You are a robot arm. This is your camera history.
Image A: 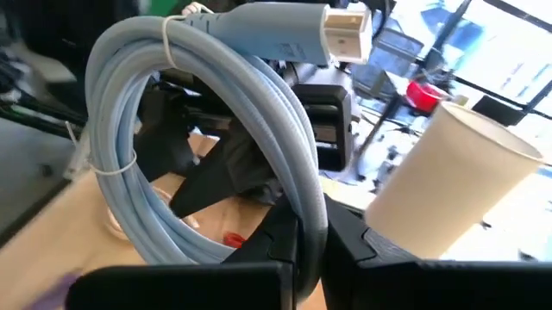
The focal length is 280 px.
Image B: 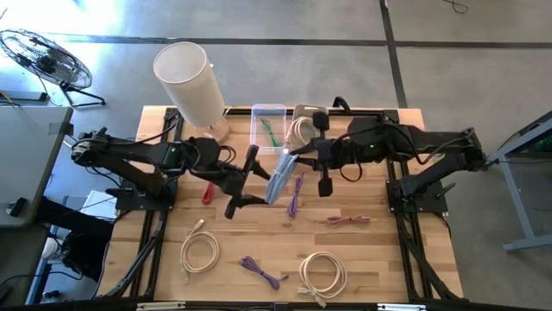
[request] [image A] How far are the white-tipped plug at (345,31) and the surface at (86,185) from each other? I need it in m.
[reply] around 0.652 m
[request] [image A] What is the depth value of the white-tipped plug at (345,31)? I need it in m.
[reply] around 0.075 m
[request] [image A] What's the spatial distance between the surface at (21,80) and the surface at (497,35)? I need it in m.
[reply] around 4.244 m
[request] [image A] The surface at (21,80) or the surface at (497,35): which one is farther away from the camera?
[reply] the surface at (497,35)
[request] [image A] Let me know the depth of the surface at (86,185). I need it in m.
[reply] around 0.567 m
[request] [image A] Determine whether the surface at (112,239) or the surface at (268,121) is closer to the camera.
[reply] the surface at (268,121)
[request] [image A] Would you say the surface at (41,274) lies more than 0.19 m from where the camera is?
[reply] yes
